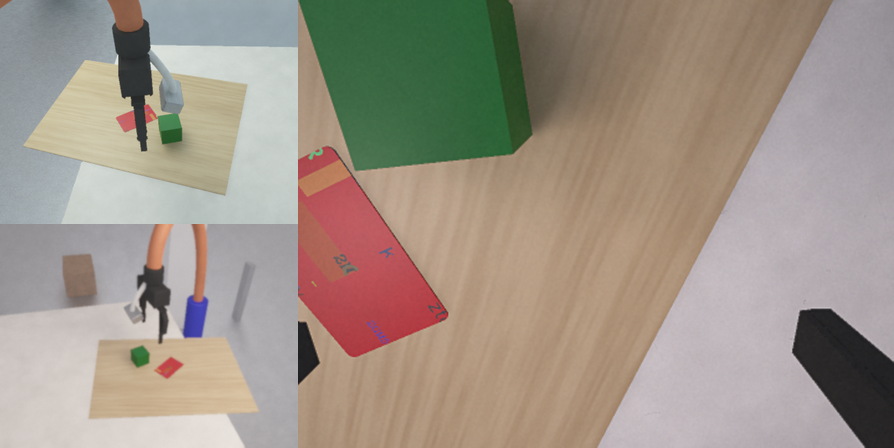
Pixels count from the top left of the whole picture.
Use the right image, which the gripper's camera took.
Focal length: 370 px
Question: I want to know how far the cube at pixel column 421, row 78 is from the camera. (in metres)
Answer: 0.093 metres

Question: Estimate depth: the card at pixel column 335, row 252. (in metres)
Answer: 0.154 metres

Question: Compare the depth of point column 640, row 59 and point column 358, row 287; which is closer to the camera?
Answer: Point column 640, row 59

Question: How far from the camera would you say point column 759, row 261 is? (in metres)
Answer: 0.167 metres

